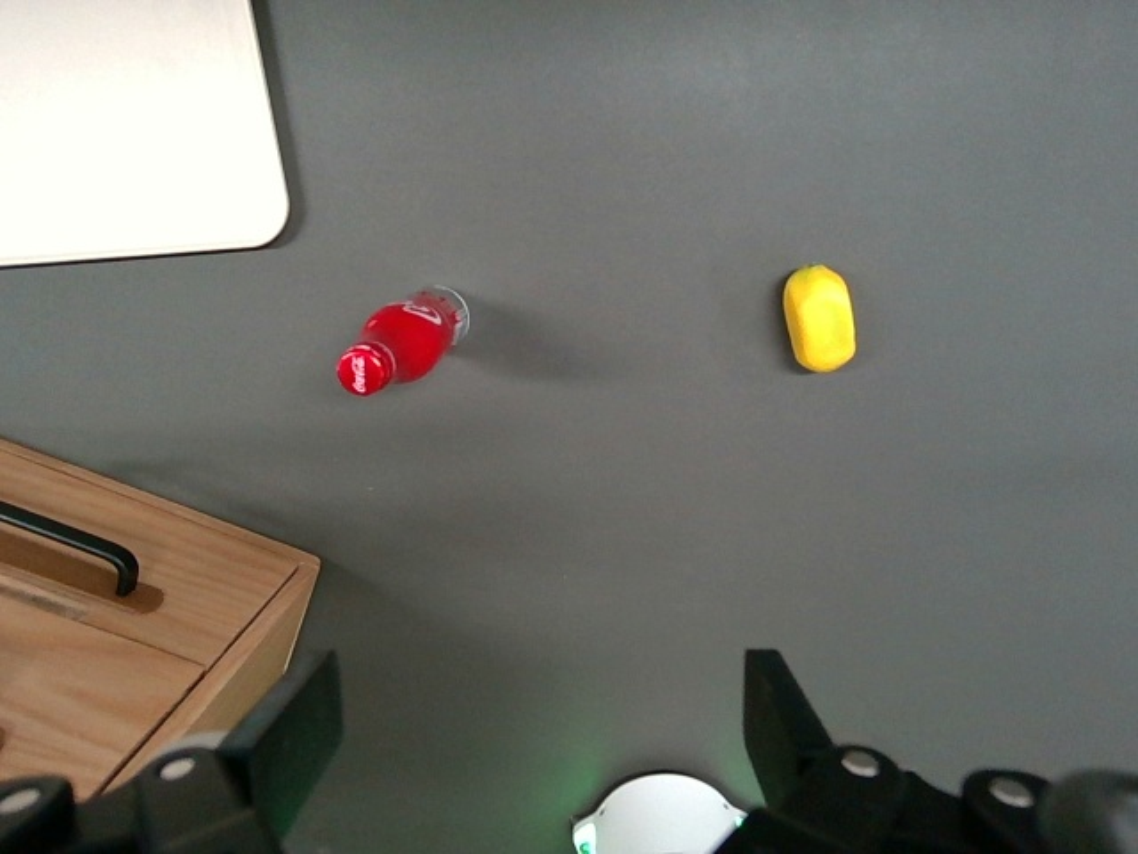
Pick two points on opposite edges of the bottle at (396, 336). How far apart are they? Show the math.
Real span ≈ 4.9 cm
Endpoints: (374, 314), (429, 369)
Apparent span = sqrt((429 - 374)^2 + (369 - 314)^2) = 78 px
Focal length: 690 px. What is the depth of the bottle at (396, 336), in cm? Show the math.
Distance = focal length * real span / apparent span = 690 * 4.9 / 78 = 43.3 cm
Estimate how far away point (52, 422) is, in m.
0.580
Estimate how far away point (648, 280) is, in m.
0.536
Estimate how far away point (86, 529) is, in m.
0.525
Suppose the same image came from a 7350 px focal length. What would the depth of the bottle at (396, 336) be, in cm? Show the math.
Distance = focal length * real span / apparent span = 7350 * 4.9 / 78 = 461.7 cm
